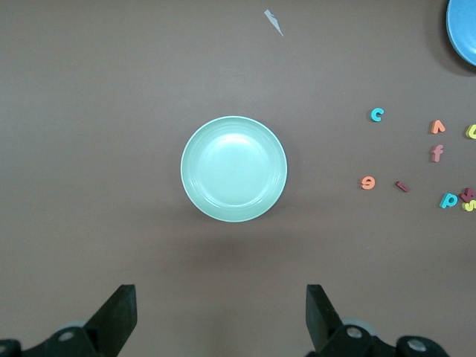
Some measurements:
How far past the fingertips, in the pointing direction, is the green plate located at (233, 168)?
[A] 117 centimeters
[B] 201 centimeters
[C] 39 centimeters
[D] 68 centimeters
[C]
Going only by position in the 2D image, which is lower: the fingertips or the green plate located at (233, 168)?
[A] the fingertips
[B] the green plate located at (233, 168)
[A]
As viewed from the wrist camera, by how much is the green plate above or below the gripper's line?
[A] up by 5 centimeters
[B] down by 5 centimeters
[A]
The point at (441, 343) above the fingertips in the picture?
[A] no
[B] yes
[A]
